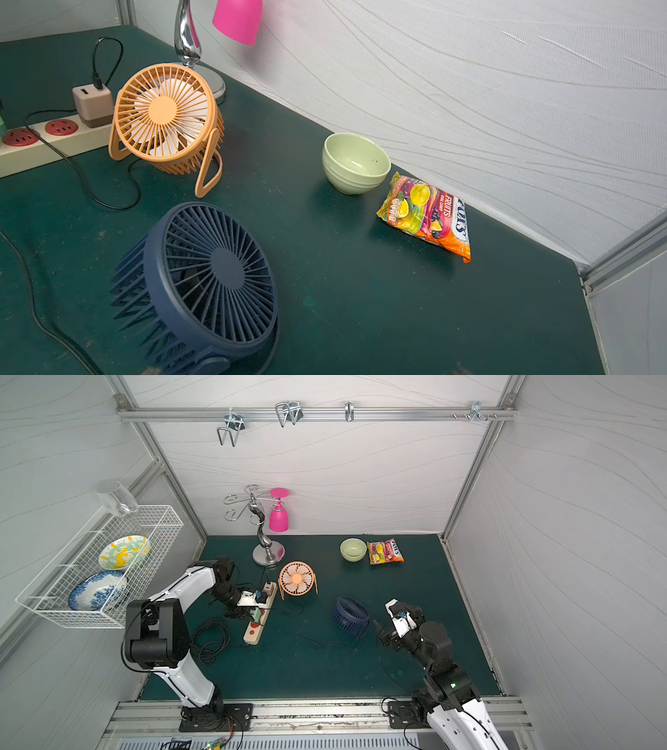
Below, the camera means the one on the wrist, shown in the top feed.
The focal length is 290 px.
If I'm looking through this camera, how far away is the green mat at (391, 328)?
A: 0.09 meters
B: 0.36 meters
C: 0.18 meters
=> B: 0.36 meters
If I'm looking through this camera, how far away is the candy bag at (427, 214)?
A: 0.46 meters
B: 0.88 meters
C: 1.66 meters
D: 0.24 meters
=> A: 0.46 meters
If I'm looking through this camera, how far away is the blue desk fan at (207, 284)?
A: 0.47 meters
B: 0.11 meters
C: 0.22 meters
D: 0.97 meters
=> C: 0.22 meters
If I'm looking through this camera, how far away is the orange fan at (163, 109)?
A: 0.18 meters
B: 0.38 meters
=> B: 0.38 meters
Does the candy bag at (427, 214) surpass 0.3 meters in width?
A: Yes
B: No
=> B: No
